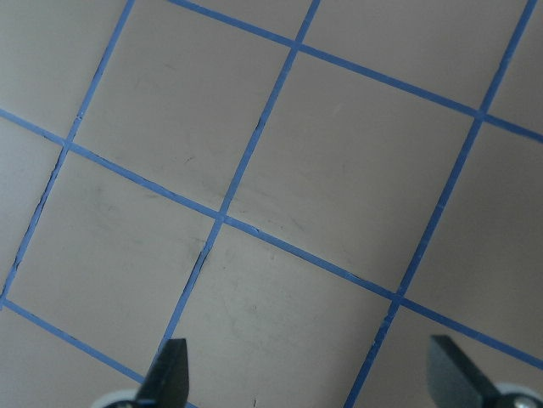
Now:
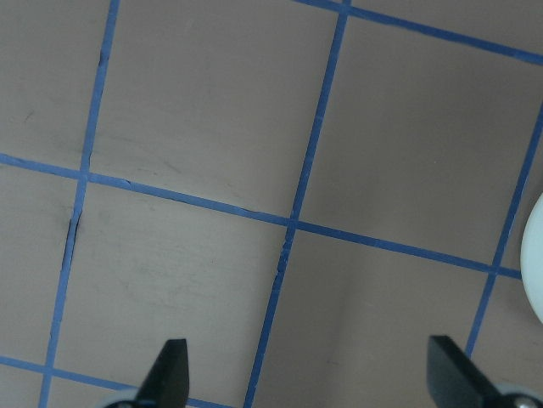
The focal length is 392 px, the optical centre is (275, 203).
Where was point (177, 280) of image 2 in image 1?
[280, 327]
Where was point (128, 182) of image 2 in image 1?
[257, 230]
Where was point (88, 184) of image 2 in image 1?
[223, 224]
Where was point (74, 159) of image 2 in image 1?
[216, 201]
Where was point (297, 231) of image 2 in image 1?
[400, 307]
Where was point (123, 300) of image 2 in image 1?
[227, 334]
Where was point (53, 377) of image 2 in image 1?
hidden
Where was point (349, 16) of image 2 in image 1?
[484, 123]
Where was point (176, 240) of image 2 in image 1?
[286, 290]
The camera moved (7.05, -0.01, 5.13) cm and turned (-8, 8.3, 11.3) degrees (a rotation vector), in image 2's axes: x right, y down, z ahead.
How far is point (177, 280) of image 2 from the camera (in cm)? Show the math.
Same point in image 1: (280, 327)
Lens distortion: small
Without the rotation = (280, 327) rotated by (8, -8.3, -11.3) degrees = (242, 272)
Shift in x = 242 − 177 = 65 px
Pixels from centre = 242 − 275 = -33 px
Depth = (focal length × move right − pixels from centre × move ahead) ÷ shift = (392 × 7.05 − (-33) × 5.13) ÷ 65 = (2763.6 − (-169.29)) ÷ 65 = 2932.89 ÷ 65 = 45.1 cm
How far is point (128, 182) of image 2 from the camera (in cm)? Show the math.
Same point in image 1: (257, 230)
Lens distortion: small
Without the rotation = (257, 230) rotated by (8, -8.3, -11.3) degrees = (200, 184)
Shift in x = 200 − 128 = 72 px
Pixels from centre = 200 − 275 = -75 px
Depth = (focal length × move right − pixels from centre × move ahead) ÷ shift = (392 × 7.05 − (-75) × 5.13) ÷ 72 = (2763.6 − (-384.75)) ÷ 72 = 3148.35 ÷ 72 = 43.7 cm
